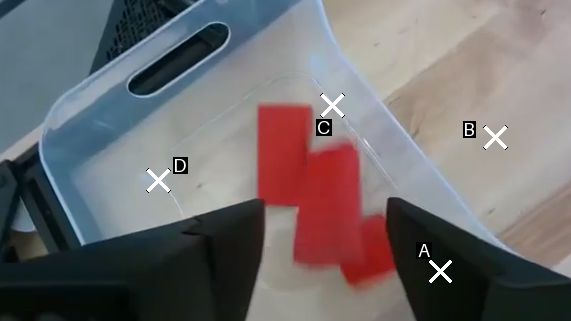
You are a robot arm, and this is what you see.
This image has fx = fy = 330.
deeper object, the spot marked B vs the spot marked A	the spot marked B
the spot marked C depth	21.4 centimeters
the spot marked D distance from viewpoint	22.4 centimeters
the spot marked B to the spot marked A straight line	15.9 centimeters
